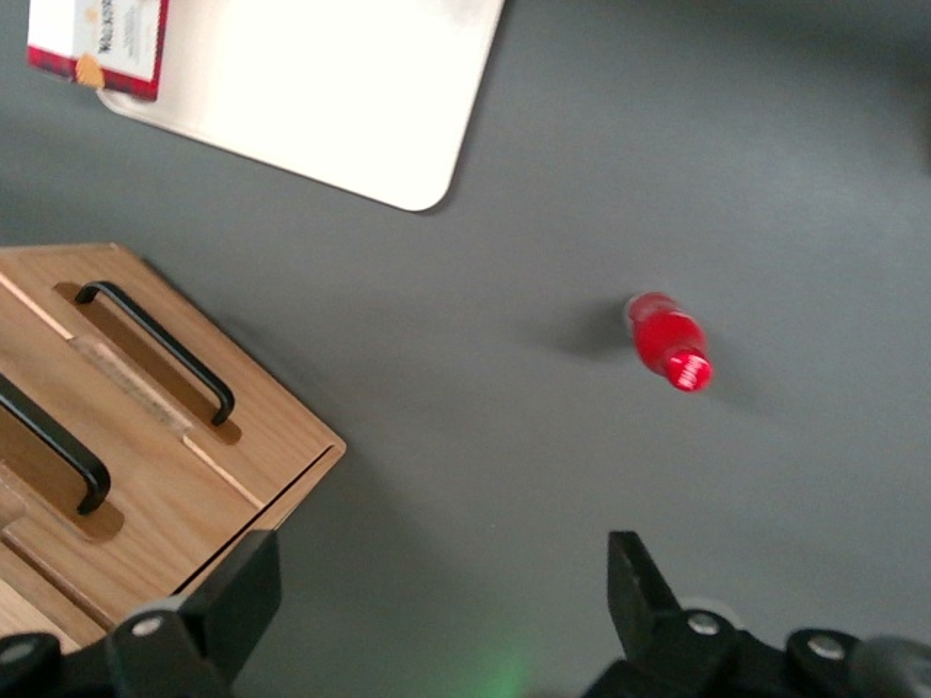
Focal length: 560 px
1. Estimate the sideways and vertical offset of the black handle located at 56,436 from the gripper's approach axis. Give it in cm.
Left: 25.2 centimetres; down: 2.6 centimetres.
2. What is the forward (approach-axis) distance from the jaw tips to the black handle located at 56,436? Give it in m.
Around 0.190 metres.
